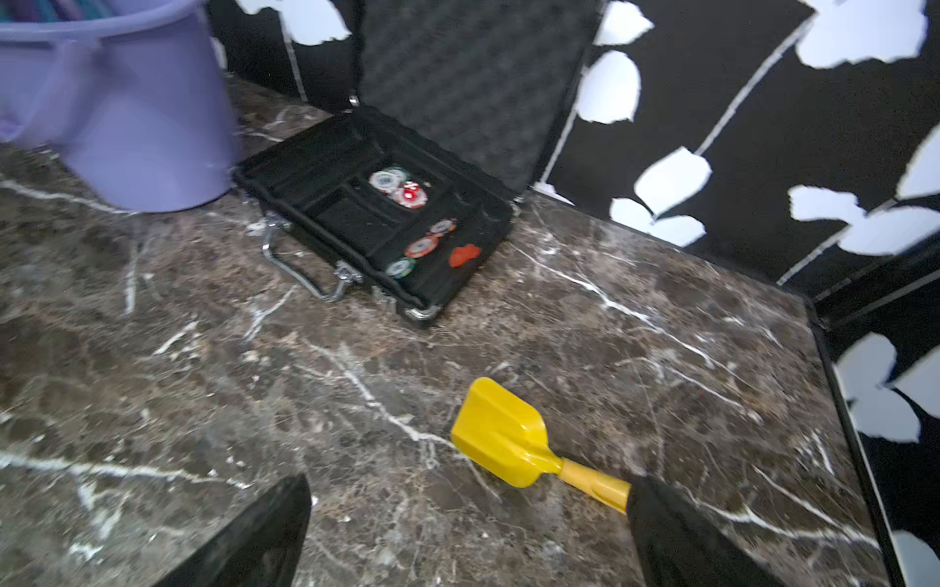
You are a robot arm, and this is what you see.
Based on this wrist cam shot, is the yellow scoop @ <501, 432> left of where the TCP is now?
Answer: No
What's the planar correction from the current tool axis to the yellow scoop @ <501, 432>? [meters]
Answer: 0.030 m right, then 0.140 m down
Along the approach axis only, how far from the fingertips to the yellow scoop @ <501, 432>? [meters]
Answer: ~0.151 m
